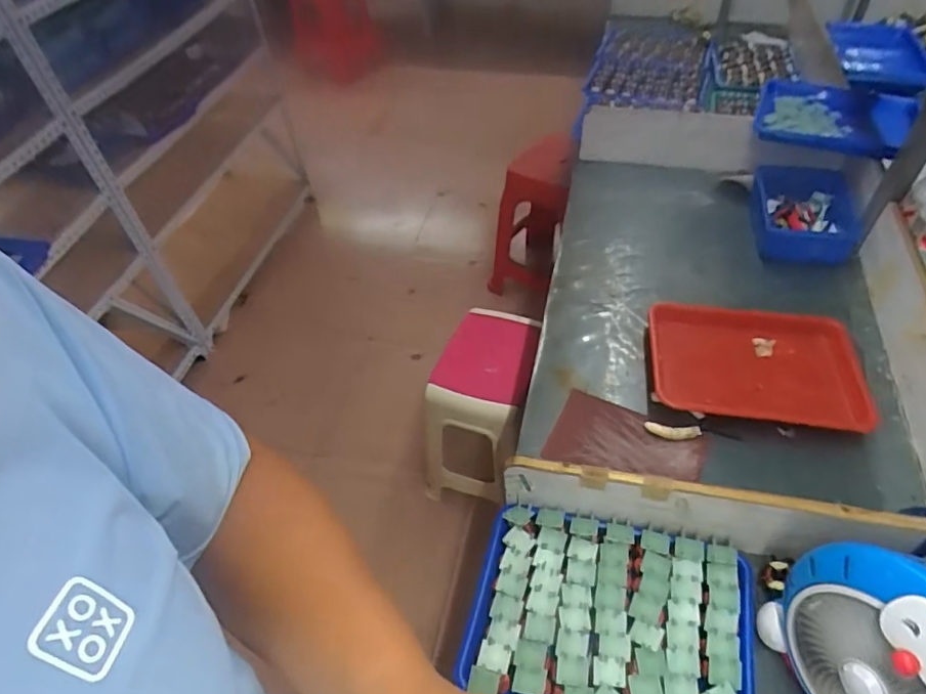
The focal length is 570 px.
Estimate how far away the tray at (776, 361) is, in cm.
94.9
